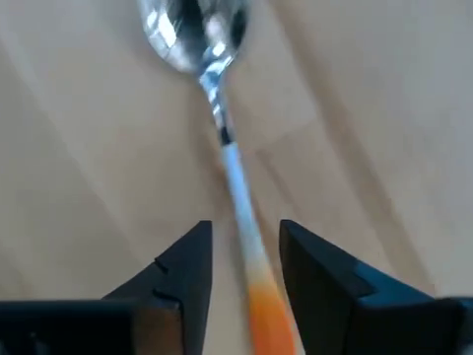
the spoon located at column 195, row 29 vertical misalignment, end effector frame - up 6 centimeters
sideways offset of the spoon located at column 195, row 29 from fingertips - left 2 centimeters
